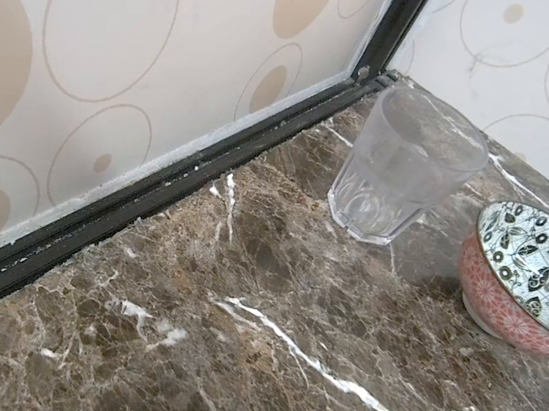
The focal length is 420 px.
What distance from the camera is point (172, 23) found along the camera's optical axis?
30.8 cm

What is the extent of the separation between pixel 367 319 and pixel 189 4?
0.808ft

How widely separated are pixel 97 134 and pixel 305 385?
0.732 ft

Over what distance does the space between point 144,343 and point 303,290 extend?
12.5 centimetres

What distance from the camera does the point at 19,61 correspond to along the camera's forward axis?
0.731ft

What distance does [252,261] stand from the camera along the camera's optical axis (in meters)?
0.31

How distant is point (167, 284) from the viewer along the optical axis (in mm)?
270

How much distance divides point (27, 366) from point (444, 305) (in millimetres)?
306

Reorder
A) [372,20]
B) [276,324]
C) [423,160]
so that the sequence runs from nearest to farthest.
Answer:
[276,324] < [423,160] < [372,20]

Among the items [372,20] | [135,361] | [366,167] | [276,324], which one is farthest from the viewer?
[372,20]

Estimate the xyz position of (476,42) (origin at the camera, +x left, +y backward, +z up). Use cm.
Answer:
(-23.1, -59.8, 17.9)

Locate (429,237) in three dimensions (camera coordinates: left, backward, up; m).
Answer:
(-0.130, -0.411, -0.028)

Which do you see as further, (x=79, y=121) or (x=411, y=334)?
(x=411, y=334)

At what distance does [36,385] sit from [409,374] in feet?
0.79

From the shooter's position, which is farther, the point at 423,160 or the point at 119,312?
the point at 423,160

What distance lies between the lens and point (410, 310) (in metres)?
0.34

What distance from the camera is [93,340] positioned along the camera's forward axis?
226 millimetres

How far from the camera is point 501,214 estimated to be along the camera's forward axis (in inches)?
14.91

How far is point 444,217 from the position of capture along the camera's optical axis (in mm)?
440

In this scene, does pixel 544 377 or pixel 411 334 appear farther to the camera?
pixel 544 377

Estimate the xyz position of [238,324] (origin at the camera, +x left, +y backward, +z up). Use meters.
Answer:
(0.025, -0.274, -0.074)

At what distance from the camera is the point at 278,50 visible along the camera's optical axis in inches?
17.92

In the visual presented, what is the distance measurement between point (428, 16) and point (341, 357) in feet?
1.55
